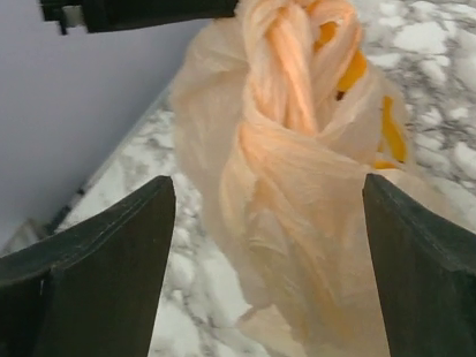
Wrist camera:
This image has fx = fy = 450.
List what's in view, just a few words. plastic bag, yellow-orange contents, mottled surface, black gripper parts
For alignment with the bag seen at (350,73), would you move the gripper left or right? Right
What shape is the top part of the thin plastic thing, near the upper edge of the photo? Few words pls gathered, twisted bunch
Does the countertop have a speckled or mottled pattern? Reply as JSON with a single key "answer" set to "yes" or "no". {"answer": "yes"}
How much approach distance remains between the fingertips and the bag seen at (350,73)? Approx. 8.2 centimetres
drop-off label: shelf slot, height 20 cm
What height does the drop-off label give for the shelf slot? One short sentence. The label gives a height of 20 cm.
